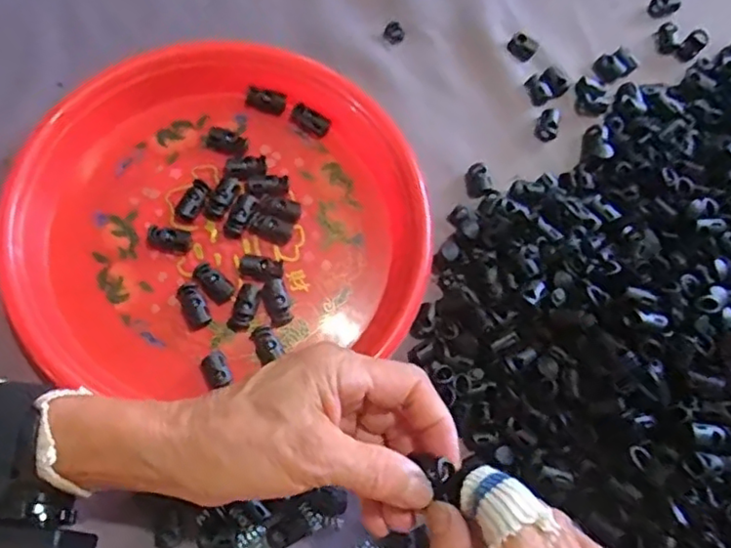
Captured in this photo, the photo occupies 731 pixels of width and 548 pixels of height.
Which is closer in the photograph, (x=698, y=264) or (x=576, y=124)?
(x=698, y=264)

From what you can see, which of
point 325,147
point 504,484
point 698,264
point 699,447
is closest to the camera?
point 504,484

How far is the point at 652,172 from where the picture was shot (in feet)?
1.387

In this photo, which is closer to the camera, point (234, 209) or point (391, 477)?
point (391, 477)

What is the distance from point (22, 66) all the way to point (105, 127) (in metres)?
0.078

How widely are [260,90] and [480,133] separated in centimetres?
15.7

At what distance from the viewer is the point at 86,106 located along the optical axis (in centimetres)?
38.5

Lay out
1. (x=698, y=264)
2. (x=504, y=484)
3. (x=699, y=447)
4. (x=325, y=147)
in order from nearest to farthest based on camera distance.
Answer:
(x=504, y=484), (x=699, y=447), (x=698, y=264), (x=325, y=147)

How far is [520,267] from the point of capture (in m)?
0.386

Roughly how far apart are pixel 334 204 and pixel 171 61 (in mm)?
145

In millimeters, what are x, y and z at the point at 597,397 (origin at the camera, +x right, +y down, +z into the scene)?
(128, 69, 352)

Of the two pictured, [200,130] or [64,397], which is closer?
[64,397]

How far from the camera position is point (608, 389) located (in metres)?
0.350

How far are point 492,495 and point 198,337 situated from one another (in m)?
0.206

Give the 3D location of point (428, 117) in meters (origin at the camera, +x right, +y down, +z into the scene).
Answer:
(0.043, -0.109, 0.445)

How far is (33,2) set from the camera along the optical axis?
433mm

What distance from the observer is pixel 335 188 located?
0.415m

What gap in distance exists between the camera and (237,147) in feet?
1.348

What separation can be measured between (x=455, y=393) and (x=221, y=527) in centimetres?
15.4

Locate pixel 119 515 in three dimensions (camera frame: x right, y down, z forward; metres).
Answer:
(-0.140, 0.138, 0.328)

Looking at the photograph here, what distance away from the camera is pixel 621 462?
1.122ft

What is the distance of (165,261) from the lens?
37.9 centimetres

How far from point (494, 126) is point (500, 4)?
101 mm
